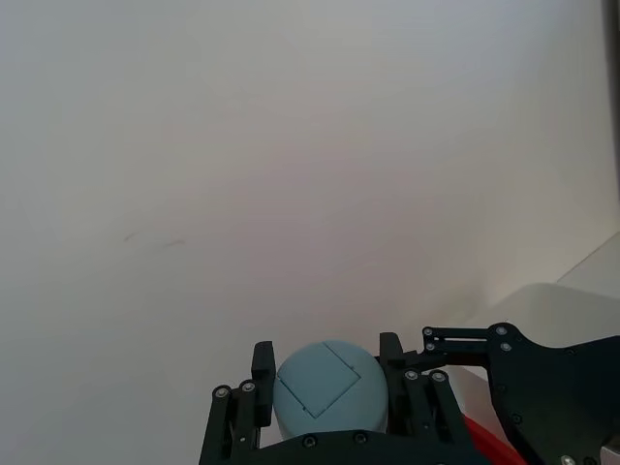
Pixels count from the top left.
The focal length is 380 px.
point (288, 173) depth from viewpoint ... 44 cm
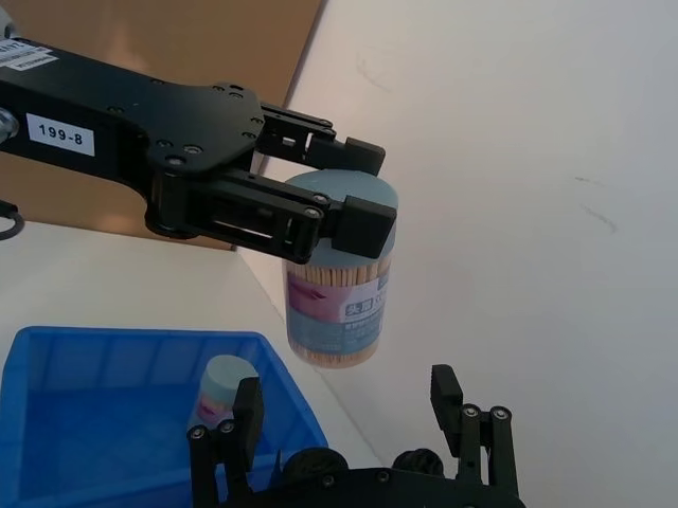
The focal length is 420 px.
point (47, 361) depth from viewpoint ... 37 cm
